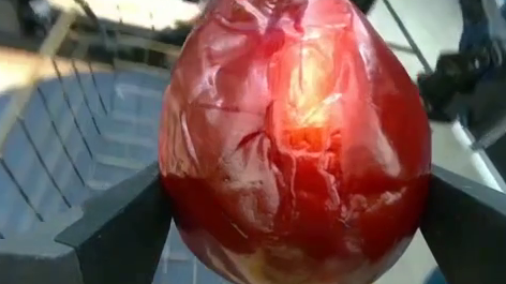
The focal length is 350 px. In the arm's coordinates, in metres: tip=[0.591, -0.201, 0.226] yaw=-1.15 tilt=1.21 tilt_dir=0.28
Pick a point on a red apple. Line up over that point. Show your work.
Red apple: at (294, 131)
Going straight down, the gripper lands at: (291, 178)
Offset right in the image ≈ -0.015 m
Offset up in the image ≈ -0.015 m (as if seen from straight overhead; perspective puts the point's pixel above the landing spot)
Image right, in the arm's axes = (cos(yaw), sin(yaw)) = (cos(-1.15), sin(-1.15)) = (0.408, -0.913)
Image up, in the arm's axes = (-sin(yaw), cos(yaw)) = (0.913, 0.408)
Move = offset right * image right + offset up * image up = -0.015 * (0.408, -0.913) + (-0.015) * (0.913, 0.408) = (-0.020, 0.008) m
Goal = tip + move = (0.591, -0.201) + (-0.020, 0.008) = (0.571, -0.193) m
Length of the move = sqrt((-0.020)^2 + 0.008^2) = 0.022 m
Lined up before moving (within 0.02 m)? 0.022 >= 0.02, so no
